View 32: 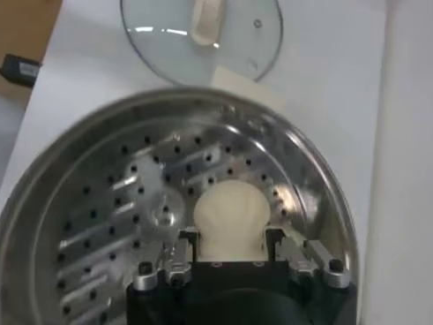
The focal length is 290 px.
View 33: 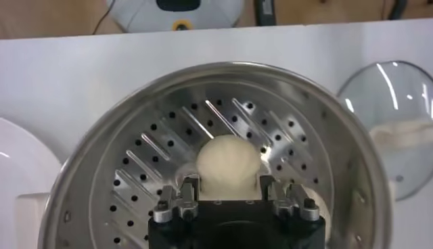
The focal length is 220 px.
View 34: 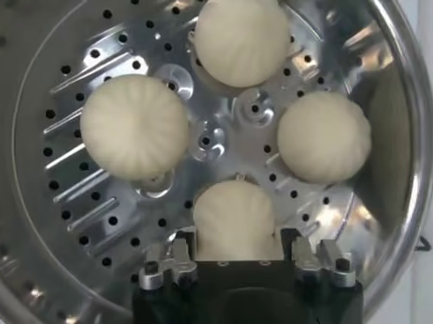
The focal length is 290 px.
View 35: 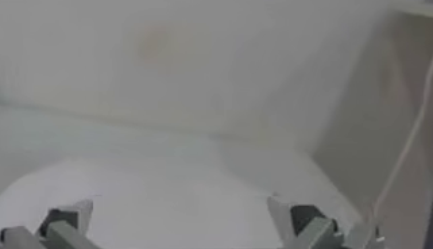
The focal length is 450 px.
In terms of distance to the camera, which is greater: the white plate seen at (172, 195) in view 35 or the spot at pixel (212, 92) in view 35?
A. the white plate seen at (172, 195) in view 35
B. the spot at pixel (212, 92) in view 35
B
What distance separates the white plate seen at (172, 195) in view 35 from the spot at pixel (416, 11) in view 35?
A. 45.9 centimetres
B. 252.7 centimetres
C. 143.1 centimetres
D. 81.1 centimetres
A
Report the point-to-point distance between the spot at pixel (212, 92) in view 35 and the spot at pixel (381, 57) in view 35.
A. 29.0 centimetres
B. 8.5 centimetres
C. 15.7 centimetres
A
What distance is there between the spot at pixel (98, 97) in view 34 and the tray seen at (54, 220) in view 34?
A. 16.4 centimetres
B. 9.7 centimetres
B
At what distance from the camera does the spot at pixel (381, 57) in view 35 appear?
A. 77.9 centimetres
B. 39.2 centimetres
A
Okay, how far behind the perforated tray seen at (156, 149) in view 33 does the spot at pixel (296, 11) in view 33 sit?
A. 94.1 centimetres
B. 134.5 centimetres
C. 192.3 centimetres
A
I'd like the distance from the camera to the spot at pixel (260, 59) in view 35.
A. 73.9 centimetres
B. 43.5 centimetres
A
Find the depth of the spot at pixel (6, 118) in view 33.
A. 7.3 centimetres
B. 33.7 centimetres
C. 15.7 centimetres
B
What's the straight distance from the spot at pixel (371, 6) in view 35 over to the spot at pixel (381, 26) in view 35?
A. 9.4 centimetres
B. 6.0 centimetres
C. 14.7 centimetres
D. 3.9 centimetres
D
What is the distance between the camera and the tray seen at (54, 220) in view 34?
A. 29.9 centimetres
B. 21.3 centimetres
B
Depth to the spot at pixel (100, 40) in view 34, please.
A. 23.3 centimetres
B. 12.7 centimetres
A
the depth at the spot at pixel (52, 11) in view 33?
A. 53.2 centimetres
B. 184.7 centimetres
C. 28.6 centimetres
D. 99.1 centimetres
D
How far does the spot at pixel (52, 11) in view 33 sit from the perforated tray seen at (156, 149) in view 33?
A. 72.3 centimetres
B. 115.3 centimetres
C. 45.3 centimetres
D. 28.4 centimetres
B
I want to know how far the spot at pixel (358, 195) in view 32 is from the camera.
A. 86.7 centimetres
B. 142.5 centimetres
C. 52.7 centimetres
C
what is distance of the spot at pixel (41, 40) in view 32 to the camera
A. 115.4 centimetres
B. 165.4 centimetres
A
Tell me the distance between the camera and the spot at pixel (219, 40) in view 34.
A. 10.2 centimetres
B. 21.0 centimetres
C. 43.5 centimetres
B
